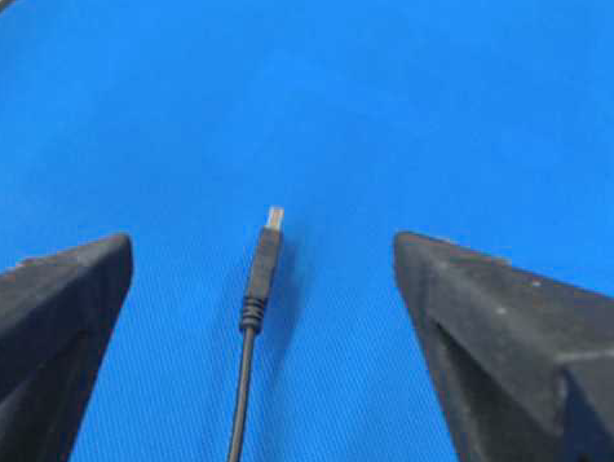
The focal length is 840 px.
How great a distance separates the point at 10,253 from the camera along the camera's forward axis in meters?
0.267

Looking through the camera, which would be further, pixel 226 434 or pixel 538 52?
pixel 538 52

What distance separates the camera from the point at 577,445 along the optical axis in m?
0.079

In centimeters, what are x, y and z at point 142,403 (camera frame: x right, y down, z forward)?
(-4.8, 5.0, 24.3)

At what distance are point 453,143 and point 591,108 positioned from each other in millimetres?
70

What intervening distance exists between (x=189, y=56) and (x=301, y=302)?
0.122 meters

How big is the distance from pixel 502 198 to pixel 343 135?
0.064 m

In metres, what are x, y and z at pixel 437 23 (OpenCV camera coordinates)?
(0.059, -0.093, 0.377)

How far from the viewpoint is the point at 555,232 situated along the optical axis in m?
0.310

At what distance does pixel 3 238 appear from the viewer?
0.271 meters

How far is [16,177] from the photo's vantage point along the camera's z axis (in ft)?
0.940

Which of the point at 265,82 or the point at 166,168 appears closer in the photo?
the point at 166,168

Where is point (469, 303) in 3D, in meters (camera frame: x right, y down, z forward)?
(0.021, 0.009, 0.110)

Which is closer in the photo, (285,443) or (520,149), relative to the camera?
(285,443)

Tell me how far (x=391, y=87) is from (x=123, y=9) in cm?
11.6

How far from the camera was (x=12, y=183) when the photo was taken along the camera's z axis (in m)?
0.285

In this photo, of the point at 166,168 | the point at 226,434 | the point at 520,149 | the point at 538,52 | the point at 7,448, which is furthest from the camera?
the point at 538,52

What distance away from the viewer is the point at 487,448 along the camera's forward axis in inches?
4.58

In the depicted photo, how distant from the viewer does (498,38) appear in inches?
14.91

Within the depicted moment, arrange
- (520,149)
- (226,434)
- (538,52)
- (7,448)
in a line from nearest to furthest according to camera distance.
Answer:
1. (7,448)
2. (226,434)
3. (520,149)
4. (538,52)

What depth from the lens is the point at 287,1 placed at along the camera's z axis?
369 mm

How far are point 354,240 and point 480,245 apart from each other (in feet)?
0.149

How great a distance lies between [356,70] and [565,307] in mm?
260
